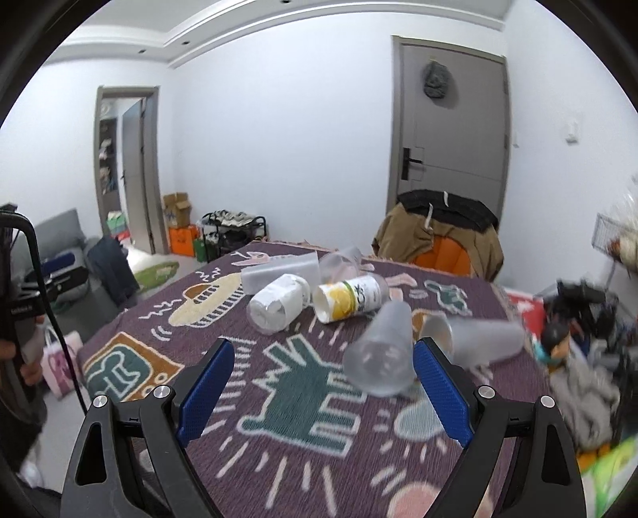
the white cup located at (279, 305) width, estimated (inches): 2.8
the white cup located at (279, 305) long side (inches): 4.4
